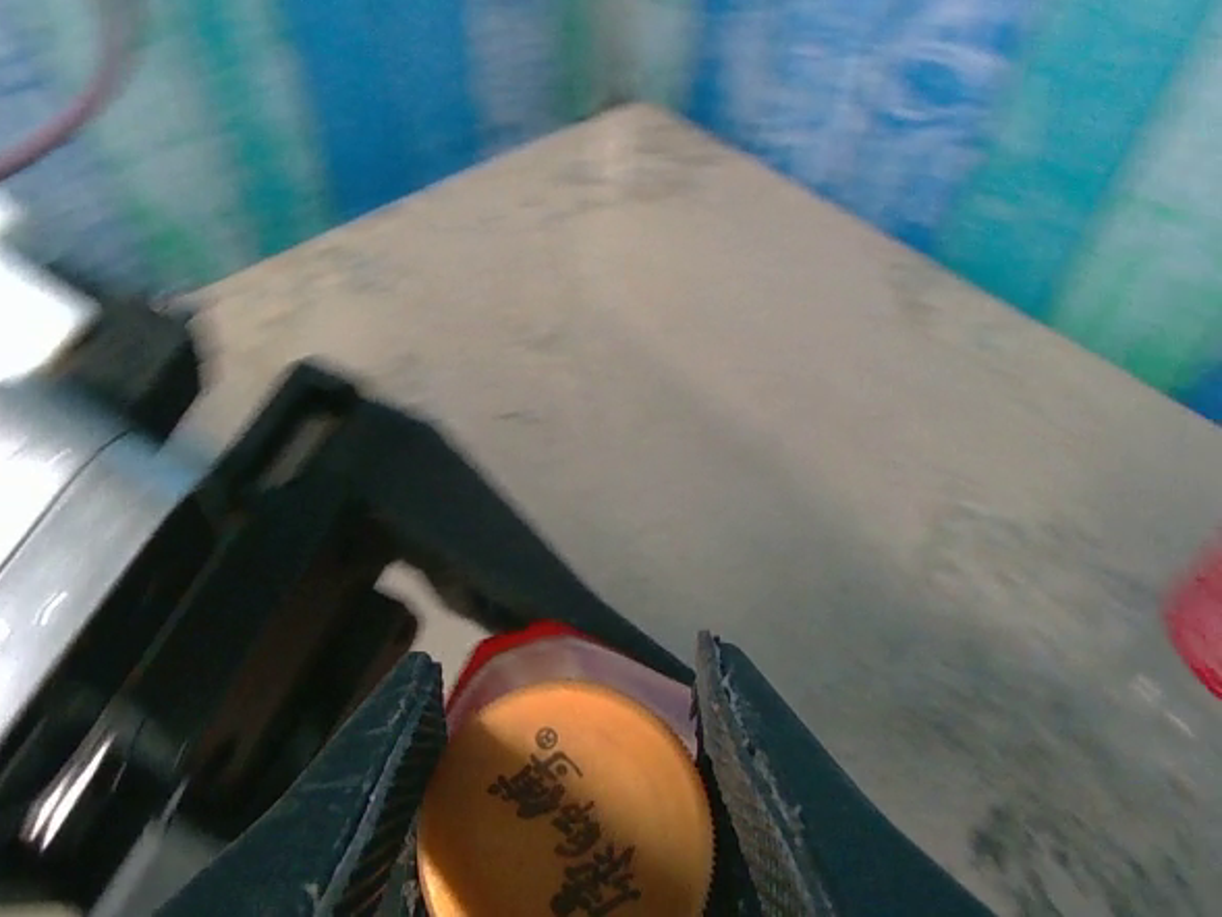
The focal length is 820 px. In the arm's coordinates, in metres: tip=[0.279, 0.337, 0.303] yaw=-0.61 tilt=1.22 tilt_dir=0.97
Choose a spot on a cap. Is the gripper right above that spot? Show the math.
Cap: at (565, 801)
Going straight down, the gripper lands: below the image
Gap right in the image ≈ 0.000 m
Gap up in the image ≈ -0.019 m, ignoring height (the point only appears above the landing spot because of the viewpoint)
Image right, in the arm's axes = (cos(yaw), sin(yaw)) = (cos(-0.61), sin(-0.61)) = (0.820, -0.573)
Image up, in the arm's axes = (-sin(yaw), cos(yaw)) = (0.573, 0.820)
Move = gap right · image right + gap up · image up = 0.000 · (0.820, -0.573) + (-0.019) · (0.573, 0.820) = (-0.011, -0.016) m
Target = tip + move = (0.279, 0.337) + (-0.011, -0.016) = (0.268, 0.321) m
Distance to move = √((-0.011)² + (-0.016)²) = 0.019 m
Lined up (within 0.02 m)? 0.019 < 0.02, so yes
